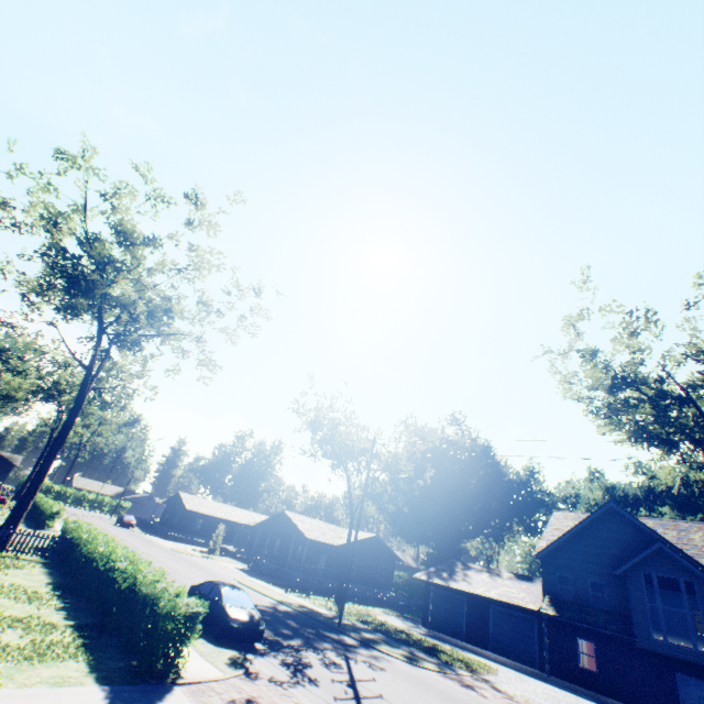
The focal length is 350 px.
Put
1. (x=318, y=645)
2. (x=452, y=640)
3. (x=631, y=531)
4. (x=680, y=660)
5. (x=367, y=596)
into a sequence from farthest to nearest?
(x=367, y=596) > (x=452, y=640) > (x=631, y=531) > (x=680, y=660) > (x=318, y=645)

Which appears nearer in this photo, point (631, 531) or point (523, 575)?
point (631, 531)

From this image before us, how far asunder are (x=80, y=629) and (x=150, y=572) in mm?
2276

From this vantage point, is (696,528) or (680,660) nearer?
(680,660)

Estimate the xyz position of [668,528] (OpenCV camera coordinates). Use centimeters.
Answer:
(2322, 1296, 2584)

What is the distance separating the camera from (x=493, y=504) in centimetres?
6144

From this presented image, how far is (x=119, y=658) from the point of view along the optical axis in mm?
10266

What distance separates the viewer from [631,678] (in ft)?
68.6

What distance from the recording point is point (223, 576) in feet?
97.7

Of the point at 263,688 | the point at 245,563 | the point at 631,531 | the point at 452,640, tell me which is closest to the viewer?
the point at 263,688

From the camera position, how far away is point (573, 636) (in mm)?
23531

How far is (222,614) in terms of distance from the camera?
14.1 meters

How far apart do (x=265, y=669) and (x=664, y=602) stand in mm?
33529

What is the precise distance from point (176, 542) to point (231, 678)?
47.1m

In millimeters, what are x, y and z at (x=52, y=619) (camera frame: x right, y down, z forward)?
(-10066, 8995, 11820)

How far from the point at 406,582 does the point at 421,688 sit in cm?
4515

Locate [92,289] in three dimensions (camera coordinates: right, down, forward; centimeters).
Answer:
(-1616, -388, 2195)

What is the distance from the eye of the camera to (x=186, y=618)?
1003 cm

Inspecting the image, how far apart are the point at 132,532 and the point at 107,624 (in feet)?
144

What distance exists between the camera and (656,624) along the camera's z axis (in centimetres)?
2791

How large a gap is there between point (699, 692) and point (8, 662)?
3113 centimetres

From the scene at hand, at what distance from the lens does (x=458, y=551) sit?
5578 centimetres

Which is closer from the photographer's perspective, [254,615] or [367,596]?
[254,615]
